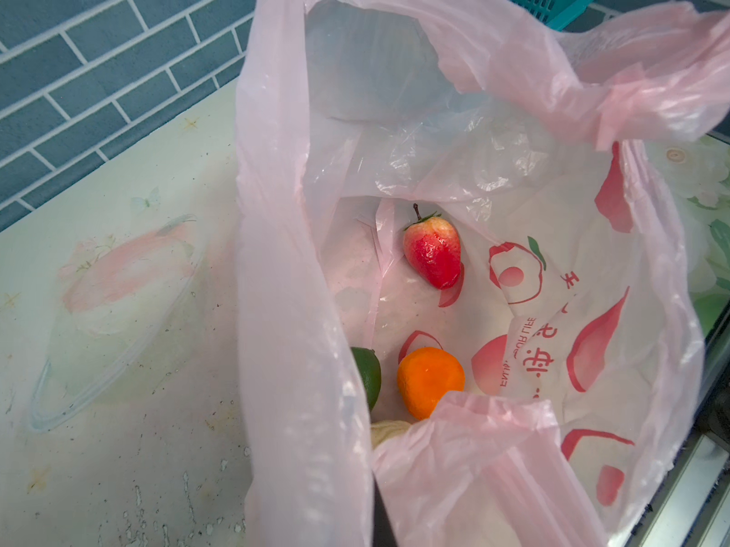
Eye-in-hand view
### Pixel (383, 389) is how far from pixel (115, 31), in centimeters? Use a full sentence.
From pixel (115, 31) to pixel (383, 389) it is 55.2 cm.

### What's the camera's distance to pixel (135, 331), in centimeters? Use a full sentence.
The camera sees pixel (135, 331) at a depth of 34.2 cm.

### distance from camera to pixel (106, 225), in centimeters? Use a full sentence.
The depth of pixel (106, 225) is 41.2 cm.

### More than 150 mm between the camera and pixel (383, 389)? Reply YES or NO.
YES

